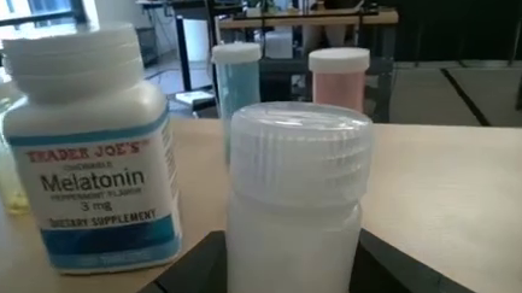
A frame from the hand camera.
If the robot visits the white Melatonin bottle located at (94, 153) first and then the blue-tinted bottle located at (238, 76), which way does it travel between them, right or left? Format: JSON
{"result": "right"}
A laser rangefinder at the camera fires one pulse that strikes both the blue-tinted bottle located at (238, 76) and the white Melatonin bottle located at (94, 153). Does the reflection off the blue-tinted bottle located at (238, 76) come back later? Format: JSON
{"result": "yes"}
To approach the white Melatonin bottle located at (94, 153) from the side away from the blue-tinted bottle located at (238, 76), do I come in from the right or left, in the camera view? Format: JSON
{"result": "left"}
